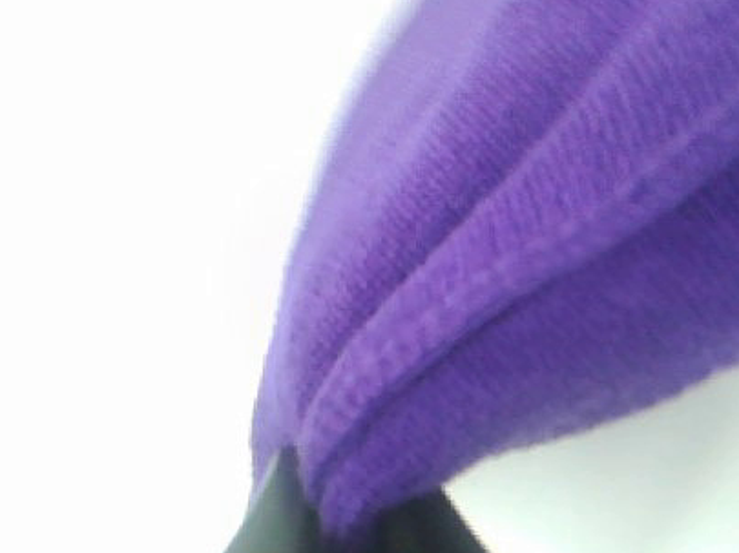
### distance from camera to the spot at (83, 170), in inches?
11.1in

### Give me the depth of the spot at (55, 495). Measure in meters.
0.286m

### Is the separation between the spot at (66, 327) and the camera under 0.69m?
yes

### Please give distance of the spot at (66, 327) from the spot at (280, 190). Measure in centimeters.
8.5cm

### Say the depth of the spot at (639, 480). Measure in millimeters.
216mm

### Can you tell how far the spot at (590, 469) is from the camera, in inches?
8.7in

